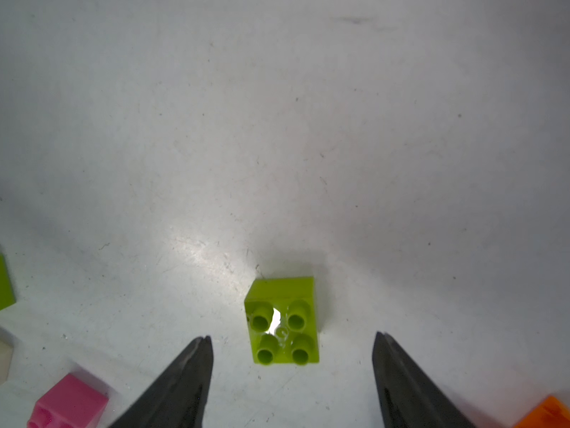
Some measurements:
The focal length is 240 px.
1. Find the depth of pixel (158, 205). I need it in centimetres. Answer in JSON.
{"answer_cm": 12.6}
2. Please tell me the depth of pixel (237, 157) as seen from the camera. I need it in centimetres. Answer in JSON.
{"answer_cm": 11.5}
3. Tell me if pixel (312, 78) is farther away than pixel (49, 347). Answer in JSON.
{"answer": false}
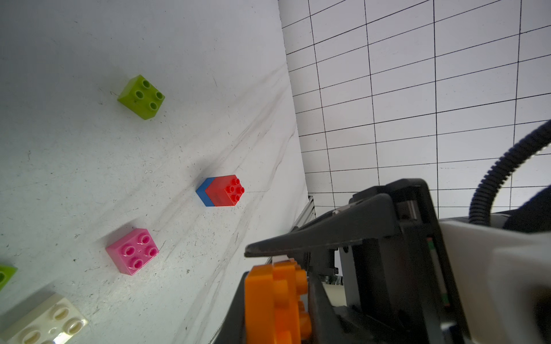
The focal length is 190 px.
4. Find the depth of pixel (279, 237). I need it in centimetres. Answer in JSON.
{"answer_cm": 10.9}
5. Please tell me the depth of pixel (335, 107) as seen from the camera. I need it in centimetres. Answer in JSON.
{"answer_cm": 67.6}
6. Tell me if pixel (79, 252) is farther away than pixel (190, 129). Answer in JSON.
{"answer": false}
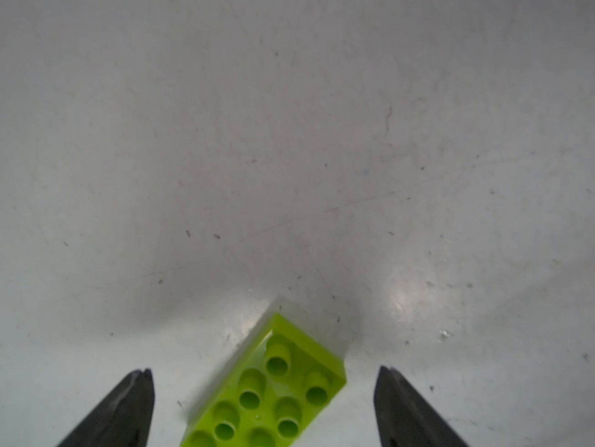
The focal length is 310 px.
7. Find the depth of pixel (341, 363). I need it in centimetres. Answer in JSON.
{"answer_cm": 11.5}
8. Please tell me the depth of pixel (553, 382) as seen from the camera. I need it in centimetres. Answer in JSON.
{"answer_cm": 11.5}
